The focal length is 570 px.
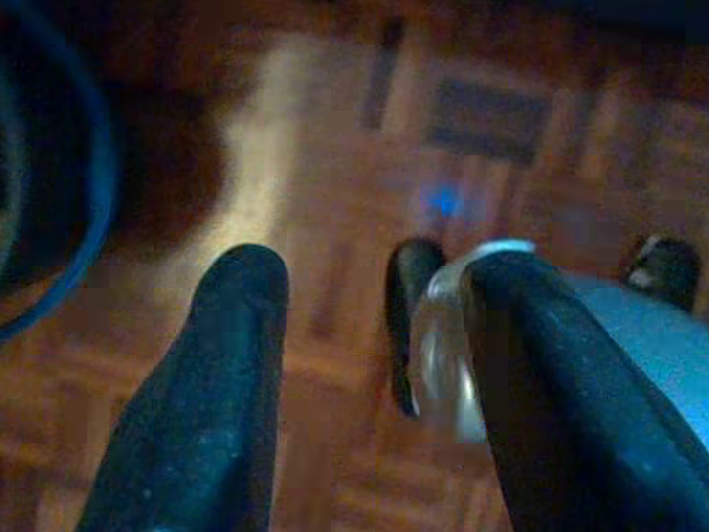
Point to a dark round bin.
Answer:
(13, 161)

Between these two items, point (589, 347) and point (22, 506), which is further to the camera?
point (22, 506)

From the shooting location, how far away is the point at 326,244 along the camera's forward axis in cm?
63.9

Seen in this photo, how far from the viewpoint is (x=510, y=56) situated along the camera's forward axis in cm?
59.9

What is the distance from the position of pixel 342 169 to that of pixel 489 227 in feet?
0.588

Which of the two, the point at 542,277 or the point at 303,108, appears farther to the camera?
the point at 303,108

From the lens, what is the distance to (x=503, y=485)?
8.7 centimetres

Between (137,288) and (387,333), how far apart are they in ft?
0.967

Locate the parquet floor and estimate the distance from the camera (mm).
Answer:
(345, 90), 604 mm

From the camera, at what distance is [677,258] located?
0.623m

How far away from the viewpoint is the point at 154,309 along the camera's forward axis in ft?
2.128

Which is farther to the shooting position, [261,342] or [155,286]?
[155,286]

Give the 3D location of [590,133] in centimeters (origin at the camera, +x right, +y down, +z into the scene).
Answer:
(26.1, -14.6, 61.8)

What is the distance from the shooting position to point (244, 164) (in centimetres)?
62.0

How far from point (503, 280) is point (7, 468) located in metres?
0.807

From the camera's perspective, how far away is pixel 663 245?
62.8 centimetres

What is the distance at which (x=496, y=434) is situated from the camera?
0.291 feet

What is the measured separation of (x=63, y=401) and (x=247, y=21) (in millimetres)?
499

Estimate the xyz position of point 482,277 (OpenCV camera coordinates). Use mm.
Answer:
(22, 2, 97)
